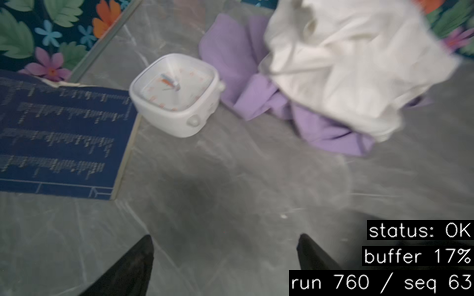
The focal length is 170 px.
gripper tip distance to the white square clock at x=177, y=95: 16.8 centimeters
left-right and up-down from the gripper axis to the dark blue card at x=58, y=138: 19.6 centimeters left, then 1.2 centimeters up
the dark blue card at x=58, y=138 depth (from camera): 19.2 centimeters
